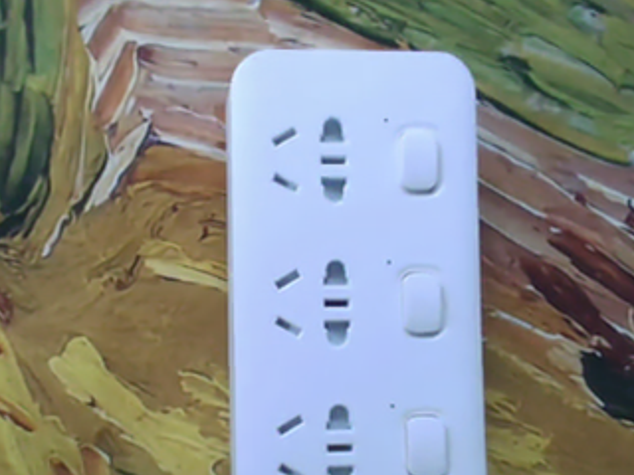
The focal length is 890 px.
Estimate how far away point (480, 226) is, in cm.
29.2
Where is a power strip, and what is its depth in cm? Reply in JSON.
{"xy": [355, 282], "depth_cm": 25.8}
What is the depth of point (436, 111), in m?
0.263
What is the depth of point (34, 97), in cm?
28.0
